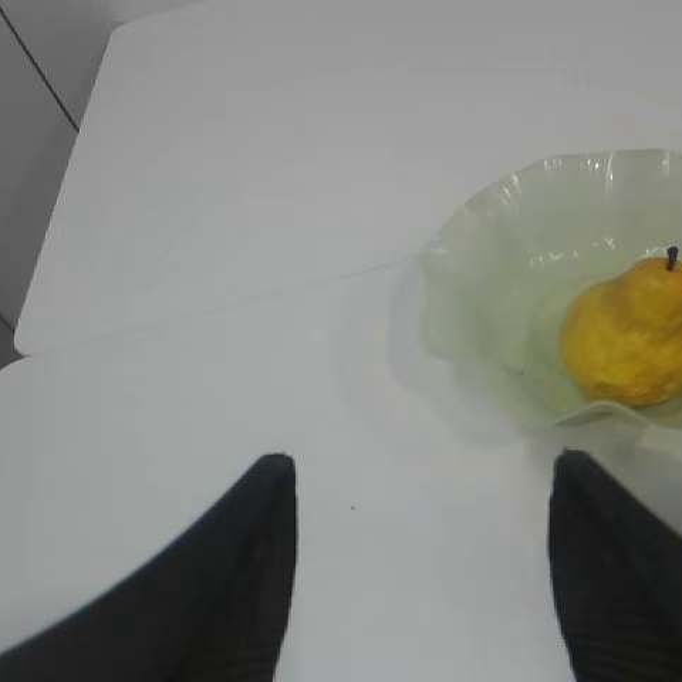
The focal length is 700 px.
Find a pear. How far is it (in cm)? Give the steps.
Pixel: (634, 334)
Opposite edges: (606, 281), (670, 400)
Span in the image = sqrt((670 - 606)^2 + (400 - 281)^2) = 135 px
True span ≈ 6.9 cm
Distance = focal length * true span / span in the image = 700 * 6.9 / 135 = 35.8 cm
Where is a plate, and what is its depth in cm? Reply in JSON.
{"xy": [479, 272], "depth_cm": 44.8}
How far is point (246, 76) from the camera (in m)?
0.761
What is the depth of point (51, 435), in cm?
46.5
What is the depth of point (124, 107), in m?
0.767
